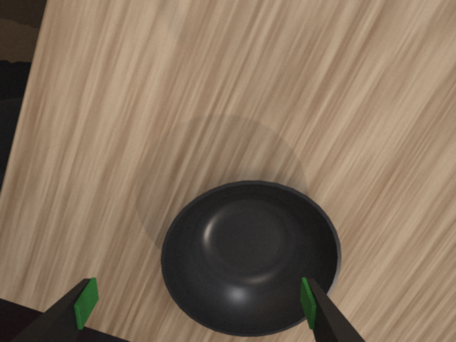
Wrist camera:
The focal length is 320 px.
Query: The gripper needs to line up with point (339, 31); what side-to-side move does that take? In cm, please.
Result: Right: 9.9cm
Query: What's the horizontal offset of the bowl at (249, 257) from the tool tip in this view? In cm, please.
Result: Right: 3.5cm
Query: Determine if the end effector, advanced 6cm along its pointing direction, would still be short of point (339, 31).
Result: Yep
Query: Tell me whether point (327, 148) is above or below the gripper axis in the wrist view, and how far. In cm, please.
Result: Up: 4.6cm
Query: Is the separation between point (185, 239) and the tool tip below 6cm?
Result: Nope
Query: How far does the TCP still need to travel forward to reach the level of point (327, 148)? In cm, please.
Result: Around 12.1cm
Query: does the gripper need to shift left to line up with point (327, 148)
Result: Nope
Query: how far away is the bowl from the camera in this shot
In cm, please.
Result: Around 29.8cm
